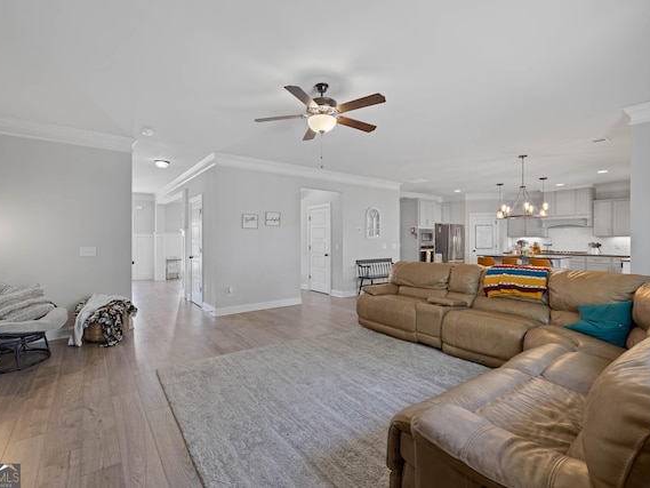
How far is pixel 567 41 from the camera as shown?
2346 millimetres

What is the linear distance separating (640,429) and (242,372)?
112 inches

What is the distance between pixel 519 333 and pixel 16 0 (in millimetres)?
4401

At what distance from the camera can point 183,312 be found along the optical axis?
5468mm

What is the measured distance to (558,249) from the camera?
9082 mm

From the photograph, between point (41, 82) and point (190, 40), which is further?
point (41, 82)

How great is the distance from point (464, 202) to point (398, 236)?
3.63 meters

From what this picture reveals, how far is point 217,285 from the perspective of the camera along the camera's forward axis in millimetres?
5187

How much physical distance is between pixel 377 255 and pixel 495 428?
21.7 ft

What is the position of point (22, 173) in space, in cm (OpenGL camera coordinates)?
(-376, 88, -380)

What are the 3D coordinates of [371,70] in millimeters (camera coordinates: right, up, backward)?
(384, 1445, -2666)

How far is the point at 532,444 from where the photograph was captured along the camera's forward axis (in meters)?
1.11

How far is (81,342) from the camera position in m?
3.74

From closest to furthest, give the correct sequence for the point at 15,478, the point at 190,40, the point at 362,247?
the point at 15,478
the point at 190,40
the point at 362,247

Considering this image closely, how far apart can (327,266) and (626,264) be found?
596 cm

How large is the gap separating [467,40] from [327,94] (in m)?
1.25

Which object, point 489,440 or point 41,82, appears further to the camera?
point 41,82

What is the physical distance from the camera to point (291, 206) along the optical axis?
20.1 ft

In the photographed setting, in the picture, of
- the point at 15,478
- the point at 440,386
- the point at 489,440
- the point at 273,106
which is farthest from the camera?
the point at 273,106

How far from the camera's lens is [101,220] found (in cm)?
428

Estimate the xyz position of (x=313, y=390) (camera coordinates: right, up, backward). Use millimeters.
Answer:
(-101, -1229, -2672)

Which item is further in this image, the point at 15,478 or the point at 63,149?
the point at 63,149

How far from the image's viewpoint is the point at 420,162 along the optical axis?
19.6ft
